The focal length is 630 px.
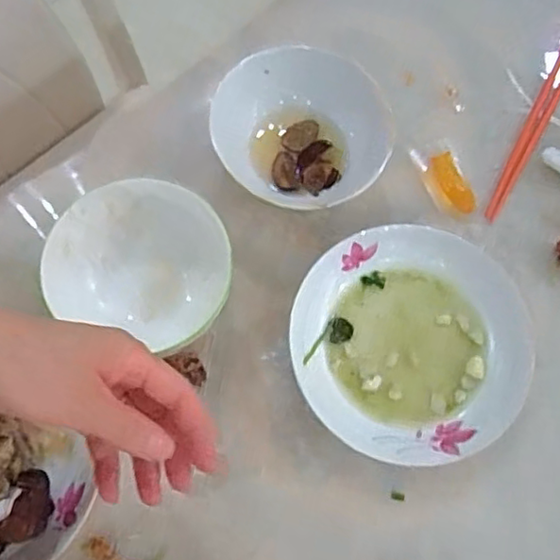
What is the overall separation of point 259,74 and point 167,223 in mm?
138

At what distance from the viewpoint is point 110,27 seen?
0.834 m

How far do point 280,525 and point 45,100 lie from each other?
0.615 metres

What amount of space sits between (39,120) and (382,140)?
0.520 metres

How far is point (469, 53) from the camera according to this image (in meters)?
0.542

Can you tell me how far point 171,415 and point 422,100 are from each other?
0.348 m

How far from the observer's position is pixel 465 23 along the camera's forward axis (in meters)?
0.553

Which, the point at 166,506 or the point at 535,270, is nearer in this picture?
the point at 166,506

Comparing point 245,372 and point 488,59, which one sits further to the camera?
point 488,59

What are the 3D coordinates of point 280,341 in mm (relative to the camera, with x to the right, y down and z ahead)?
(1, 46, 470)

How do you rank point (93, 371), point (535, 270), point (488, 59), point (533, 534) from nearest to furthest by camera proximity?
point (93, 371)
point (533, 534)
point (535, 270)
point (488, 59)

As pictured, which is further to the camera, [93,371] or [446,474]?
[446,474]

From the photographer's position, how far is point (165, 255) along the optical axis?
0.467 meters

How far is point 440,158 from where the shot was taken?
1.694 feet

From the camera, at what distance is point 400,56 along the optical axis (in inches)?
21.49

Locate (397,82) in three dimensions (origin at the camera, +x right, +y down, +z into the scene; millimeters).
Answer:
(100, -168, 539)

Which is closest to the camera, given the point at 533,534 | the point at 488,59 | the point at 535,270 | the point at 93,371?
the point at 93,371

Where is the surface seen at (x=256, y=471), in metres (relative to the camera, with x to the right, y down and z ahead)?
(-0.017, 0.136, 0.444)

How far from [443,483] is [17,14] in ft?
2.103

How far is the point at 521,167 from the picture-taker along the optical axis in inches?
20.40

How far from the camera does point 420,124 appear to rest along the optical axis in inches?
20.82

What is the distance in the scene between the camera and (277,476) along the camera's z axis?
44.4cm
